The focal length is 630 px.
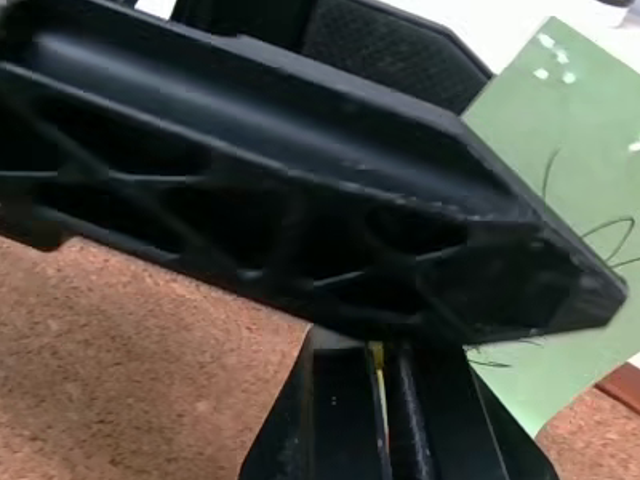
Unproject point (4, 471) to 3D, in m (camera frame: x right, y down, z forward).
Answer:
(-0.078, 0.057, 0.149)

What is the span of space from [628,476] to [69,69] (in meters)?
0.185

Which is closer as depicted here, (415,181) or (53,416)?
(415,181)

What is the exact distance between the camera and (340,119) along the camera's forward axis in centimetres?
7.2

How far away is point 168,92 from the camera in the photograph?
0.232 feet

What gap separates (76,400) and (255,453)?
0.118m

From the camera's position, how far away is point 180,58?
0.235 ft

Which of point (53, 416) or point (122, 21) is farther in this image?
point (53, 416)

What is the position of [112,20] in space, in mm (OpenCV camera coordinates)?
(-24, -26, 74)

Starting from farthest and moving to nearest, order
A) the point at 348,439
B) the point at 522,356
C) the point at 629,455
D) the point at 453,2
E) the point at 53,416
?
1. the point at 453,2
2. the point at 629,455
3. the point at 53,416
4. the point at 522,356
5. the point at 348,439

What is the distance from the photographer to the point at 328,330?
8.1cm

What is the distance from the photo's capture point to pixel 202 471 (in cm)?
15.9

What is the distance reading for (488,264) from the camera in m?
0.076

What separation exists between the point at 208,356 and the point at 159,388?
1.8cm

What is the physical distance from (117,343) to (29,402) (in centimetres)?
3.0

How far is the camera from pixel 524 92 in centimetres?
8.2

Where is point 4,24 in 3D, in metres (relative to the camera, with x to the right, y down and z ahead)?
(-0.035, -0.024, 0.070)

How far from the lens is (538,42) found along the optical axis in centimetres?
8.0

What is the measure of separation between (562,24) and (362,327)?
0.045 metres

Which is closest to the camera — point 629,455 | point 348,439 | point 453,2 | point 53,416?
point 348,439

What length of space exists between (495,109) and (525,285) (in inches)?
0.92

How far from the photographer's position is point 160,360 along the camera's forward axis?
18.3 centimetres
